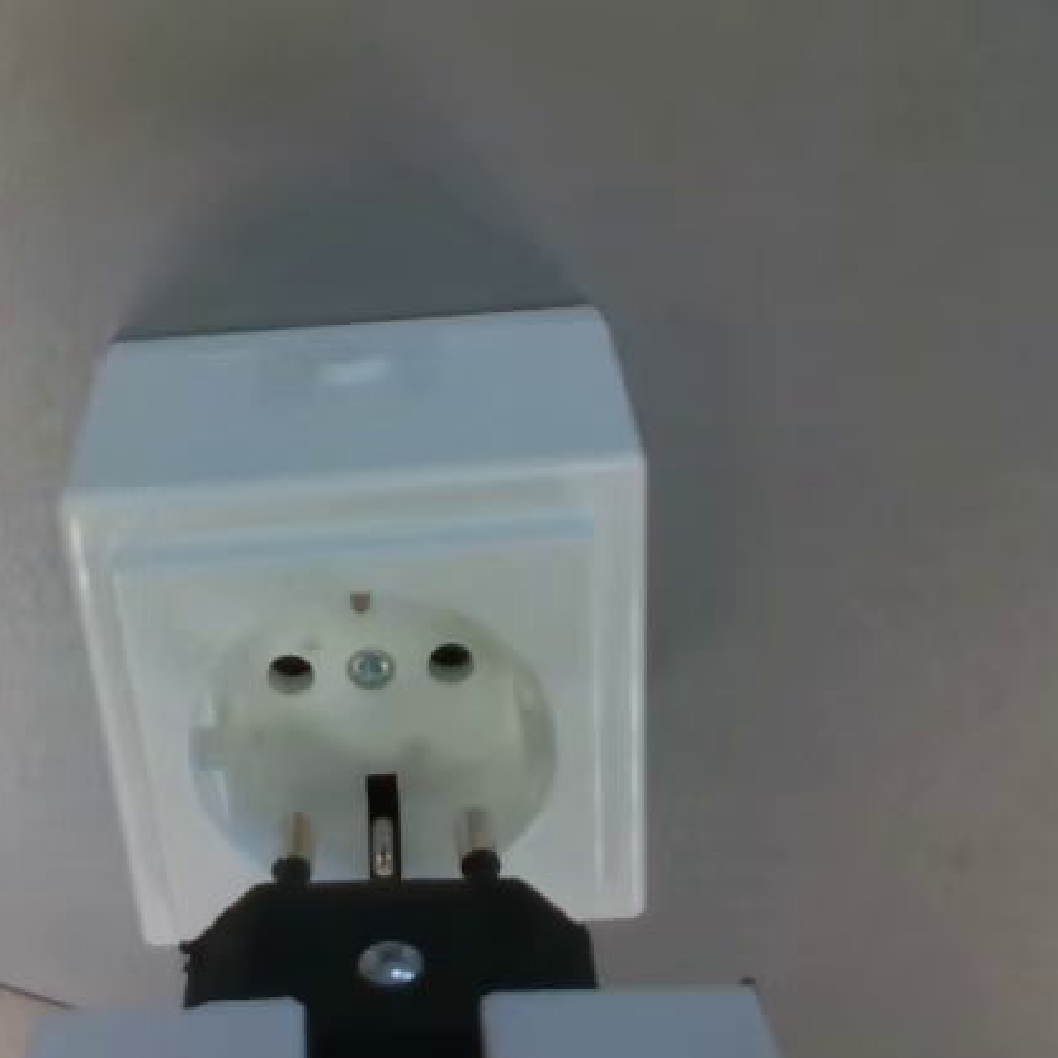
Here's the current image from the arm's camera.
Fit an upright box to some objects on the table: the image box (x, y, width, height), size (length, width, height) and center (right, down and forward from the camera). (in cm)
white power socket: [63, 310, 584, 634]; [5.9, 5.8, 4.9]; [-1.9, 0.9, 18.4] cm

